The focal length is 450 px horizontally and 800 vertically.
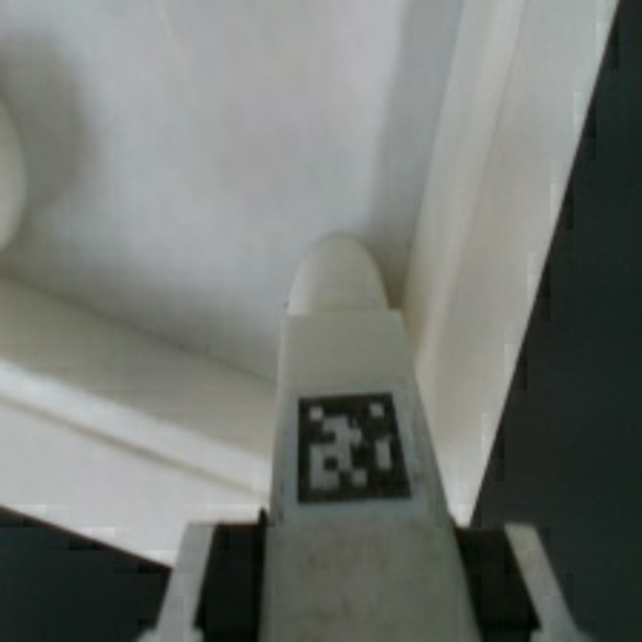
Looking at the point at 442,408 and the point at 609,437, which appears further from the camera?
the point at 609,437

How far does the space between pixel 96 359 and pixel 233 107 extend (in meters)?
0.06

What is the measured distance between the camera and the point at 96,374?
135 millimetres

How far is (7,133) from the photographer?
0.13 m

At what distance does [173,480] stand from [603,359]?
147mm

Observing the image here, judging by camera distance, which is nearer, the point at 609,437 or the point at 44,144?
the point at 44,144

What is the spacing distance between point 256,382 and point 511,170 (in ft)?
0.29

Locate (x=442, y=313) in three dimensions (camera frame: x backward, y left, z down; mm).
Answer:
(-125, -32, 0)

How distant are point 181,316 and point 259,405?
0.102 feet

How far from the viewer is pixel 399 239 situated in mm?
147

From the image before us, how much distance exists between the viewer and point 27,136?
13.7cm

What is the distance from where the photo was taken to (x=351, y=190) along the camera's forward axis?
0.468ft

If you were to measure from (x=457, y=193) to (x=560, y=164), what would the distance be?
2.6cm

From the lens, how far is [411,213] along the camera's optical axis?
0.475ft

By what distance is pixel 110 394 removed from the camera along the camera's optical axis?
132 millimetres

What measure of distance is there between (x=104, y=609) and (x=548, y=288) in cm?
18.0

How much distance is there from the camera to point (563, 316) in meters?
0.15

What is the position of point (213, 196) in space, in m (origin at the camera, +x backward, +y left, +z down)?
(-0.142, 0.035, -0.021)

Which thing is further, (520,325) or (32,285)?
(32,285)

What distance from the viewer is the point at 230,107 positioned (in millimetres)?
136

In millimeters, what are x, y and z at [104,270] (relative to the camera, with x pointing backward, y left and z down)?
(-148, 72, -8)
